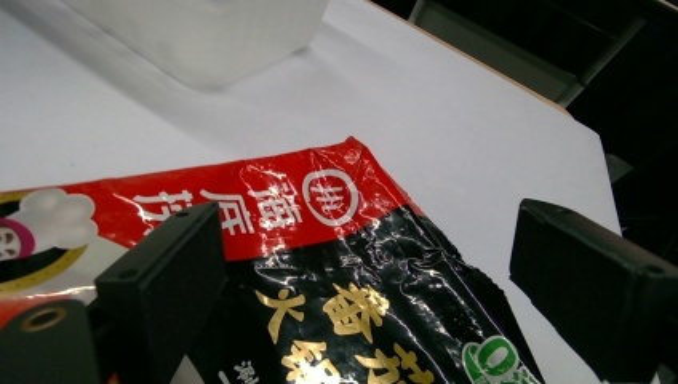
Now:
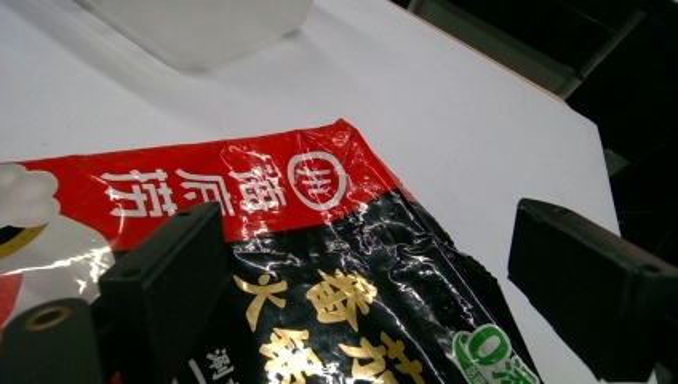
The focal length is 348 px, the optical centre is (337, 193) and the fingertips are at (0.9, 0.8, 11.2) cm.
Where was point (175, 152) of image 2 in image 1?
[198, 173]
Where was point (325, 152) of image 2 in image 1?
[337, 170]
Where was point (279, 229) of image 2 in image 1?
[295, 245]
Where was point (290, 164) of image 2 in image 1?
[304, 181]
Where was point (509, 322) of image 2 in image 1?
[516, 334]
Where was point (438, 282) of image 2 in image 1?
[448, 294]
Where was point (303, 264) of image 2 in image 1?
[318, 279]
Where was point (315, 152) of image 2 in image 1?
[328, 170]
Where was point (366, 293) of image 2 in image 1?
[379, 306]
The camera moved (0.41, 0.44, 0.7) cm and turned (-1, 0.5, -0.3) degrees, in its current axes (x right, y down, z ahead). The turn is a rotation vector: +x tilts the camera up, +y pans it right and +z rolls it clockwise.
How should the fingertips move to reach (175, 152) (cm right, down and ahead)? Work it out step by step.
Match in image 1: (198, 173)
Lens distortion: small
Corrected for the turn = (198, 173) rotated by (1, -0.5, 0.3) degrees = (194, 166)
Parallax in x = 194 - 175 = 19 px
Pixels from centre = 194 - 337 = -143 px
Depth = (focal length · move right - pixels from centre · move ahead) / parallax = (348 · 0.41 - (-143) · 0.7) / 19 = (142.68 - (-100.1)) / 19 = 242.78 / 19 = 12.8 cm
Right of the camera = (x - centre x) · depth / focal length = (175 - 337) · 12.8 / 348 = -6.0 cm
Down from the camera = (y - centre y) · depth / focal length = (152 - 193) · 12.8 / 348 = -1.5 cm
From the fingertips = (right, down, depth) - fingertips = (-6.0, -1.5, 12.8) - (0.9, 0.8, 11.2) = (-6.9, -2.3, 1.6) cm
Between the fingers? no
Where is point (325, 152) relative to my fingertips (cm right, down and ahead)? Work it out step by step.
Match in image 1: (337, 170)
Lens distortion: small
Corrected for the turn = (337, 170) rotated by (1, -0.5, 0.3) degrees = (334, 164)
Parallax in y = 164 - 152 = 12 px
Pixels from centre = 164 - 193 = -29 px
Depth = (focal length · move down - pixels from centre · move ahead) / parallax = (348 · 0.44 - (-29) · 0.7) / 12 = (153.12 - (-20.3)) / 12 = 173.42 / 12 = 14.5 cm
Right of the camera = (x - centre x) · depth / focal length = (325 - 337) · 14.5 / 348 = -0.5 cm
Down from the camera = (y - centre y) · depth / focal length = (152 - 193) · 14.5 / 348 = -1.7 cm
From the fingertips = (right, down, depth) - fingertips = (-0.5, -1.7, 14.5) - (0.9, 0.8, 11.2) = (-1.4, -2.5, 3.3) cm
Between the fingers? no
